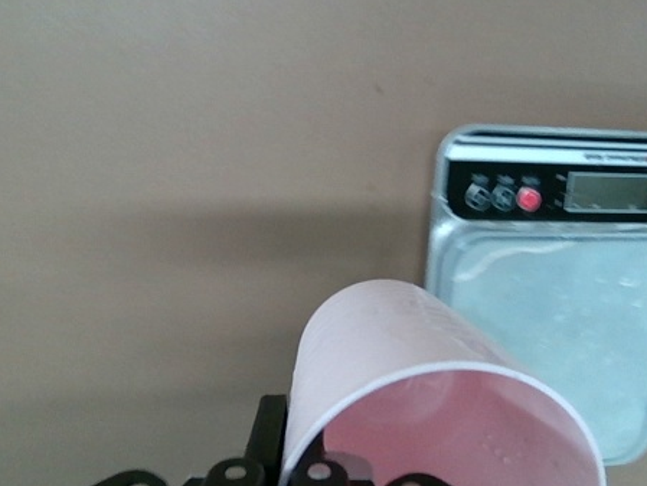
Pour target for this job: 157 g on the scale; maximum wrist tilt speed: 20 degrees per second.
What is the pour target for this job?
The pour target is 157 g.
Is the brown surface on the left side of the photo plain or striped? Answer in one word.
Plain
0.67 m — is the surface at x=611, y=454 closer than that to the camera?
yes
Camera distance of the cup at pixel x=438, y=394? In metres, please. Answer in a sentence.
The camera is 0.212 m from the cup at pixel x=438, y=394.
What's the depth of the surface at x=32, y=377 in this frame? In metres, please. Answer in a sentence.
The camera is 0.307 m from the surface at x=32, y=377.
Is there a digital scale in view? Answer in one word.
Yes
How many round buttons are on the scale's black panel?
Three buttons
If I'm looking through this camera, how far away is the surface at x=281, y=237? In metres, please. Answer in a sentence.
The surface at x=281, y=237 sits about 0.307 m away.
